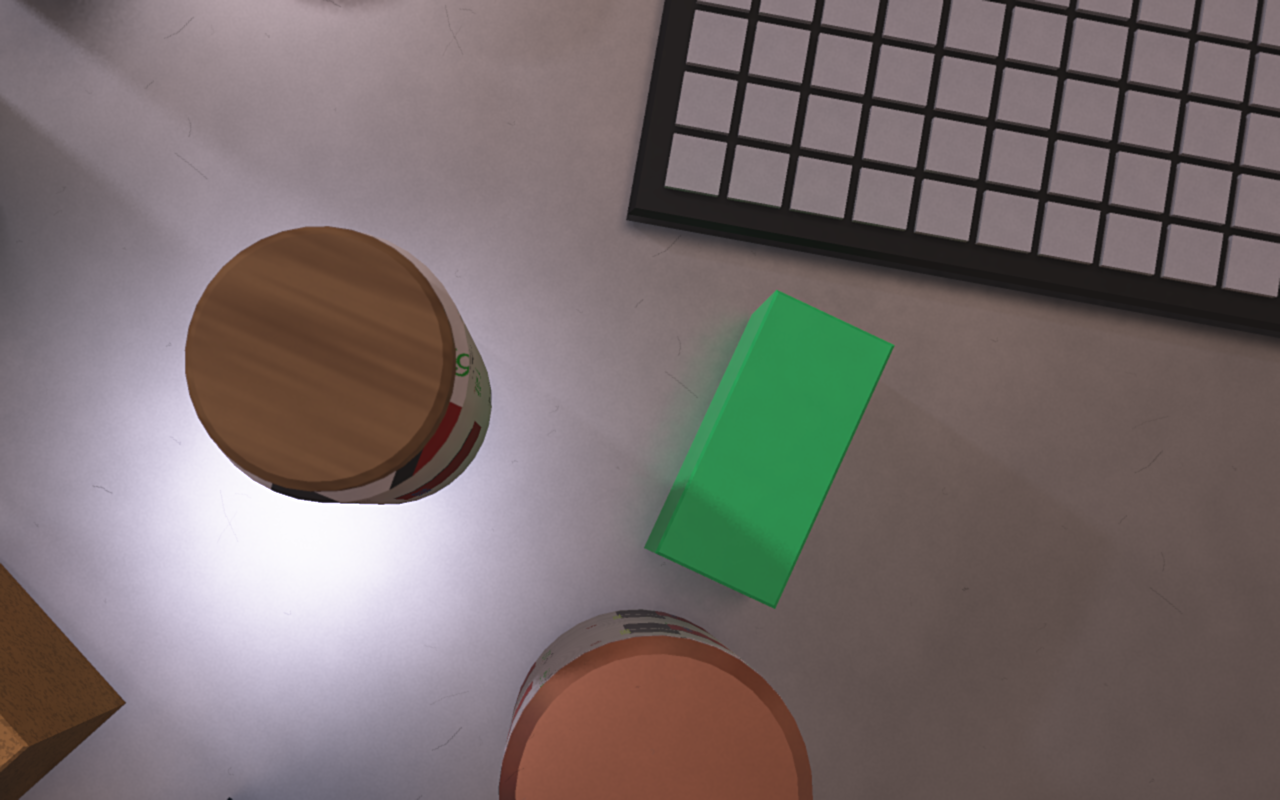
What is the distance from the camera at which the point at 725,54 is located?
1.595 ft

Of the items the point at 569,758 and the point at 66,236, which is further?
the point at 66,236

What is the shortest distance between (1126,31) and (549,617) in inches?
9.78

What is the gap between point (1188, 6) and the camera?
1.622 ft

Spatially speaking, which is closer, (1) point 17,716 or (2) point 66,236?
(1) point 17,716

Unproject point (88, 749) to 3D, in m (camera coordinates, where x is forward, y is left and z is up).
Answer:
(0.480, 0.163, -0.103)

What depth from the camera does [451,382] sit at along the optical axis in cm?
34.9

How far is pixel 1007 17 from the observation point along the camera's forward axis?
0.494 meters

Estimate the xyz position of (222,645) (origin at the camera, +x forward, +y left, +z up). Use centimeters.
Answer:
(48.4, 12.4, -7.3)

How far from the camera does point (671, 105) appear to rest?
1.599 feet

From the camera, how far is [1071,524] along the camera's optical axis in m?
0.499

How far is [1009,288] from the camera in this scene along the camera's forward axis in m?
0.500

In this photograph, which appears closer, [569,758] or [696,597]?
[569,758]

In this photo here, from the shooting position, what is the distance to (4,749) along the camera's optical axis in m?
0.391

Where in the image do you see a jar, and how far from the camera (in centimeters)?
(337, 370), 34.4 centimeters

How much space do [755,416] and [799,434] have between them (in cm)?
1.3

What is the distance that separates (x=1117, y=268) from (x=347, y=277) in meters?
0.251

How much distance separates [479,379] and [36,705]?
0.141 meters
